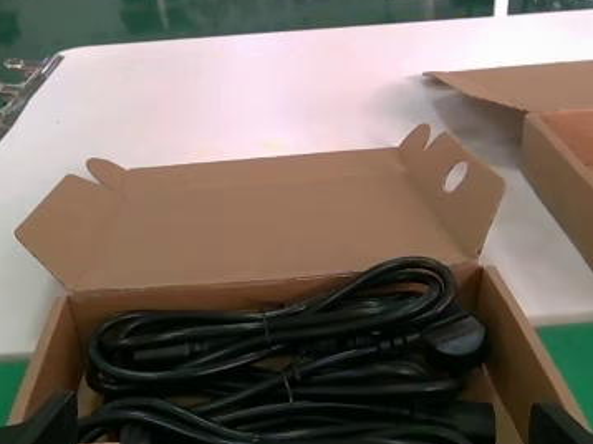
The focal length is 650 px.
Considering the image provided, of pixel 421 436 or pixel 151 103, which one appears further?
pixel 151 103

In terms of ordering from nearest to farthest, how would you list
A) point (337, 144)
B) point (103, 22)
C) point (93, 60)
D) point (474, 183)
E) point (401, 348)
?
point (401, 348) < point (474, 183) < point (337, 144) < point (93, 60) < point (103, 22)

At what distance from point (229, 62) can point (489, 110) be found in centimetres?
30.0

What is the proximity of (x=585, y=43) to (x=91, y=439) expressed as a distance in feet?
2.161

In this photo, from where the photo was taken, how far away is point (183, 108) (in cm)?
63.6

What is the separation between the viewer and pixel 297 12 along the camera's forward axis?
316.5 centimetres

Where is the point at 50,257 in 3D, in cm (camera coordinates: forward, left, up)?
(36.6, 13.9, -2.0)

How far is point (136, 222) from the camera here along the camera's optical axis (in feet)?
1.450

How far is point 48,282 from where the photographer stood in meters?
0.428

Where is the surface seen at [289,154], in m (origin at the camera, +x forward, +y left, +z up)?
(0.522, 0.006, 0.054)

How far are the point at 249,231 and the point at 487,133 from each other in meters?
0.253

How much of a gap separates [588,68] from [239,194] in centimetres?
35.8

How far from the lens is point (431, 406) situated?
0.309 metres

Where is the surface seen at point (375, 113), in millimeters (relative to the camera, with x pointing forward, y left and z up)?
(605, -73, 102)

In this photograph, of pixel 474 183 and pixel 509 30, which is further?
pixel 509 30

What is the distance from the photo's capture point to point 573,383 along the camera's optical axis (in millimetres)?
342

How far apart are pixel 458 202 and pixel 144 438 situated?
0.226 metres

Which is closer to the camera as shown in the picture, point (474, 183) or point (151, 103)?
point (474, 183)

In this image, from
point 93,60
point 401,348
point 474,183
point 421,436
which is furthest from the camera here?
point 93,60

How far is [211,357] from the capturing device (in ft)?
1.115

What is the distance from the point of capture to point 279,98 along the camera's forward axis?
64.6 cm

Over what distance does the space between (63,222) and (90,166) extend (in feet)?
0.296

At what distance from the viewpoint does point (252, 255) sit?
0.393 m
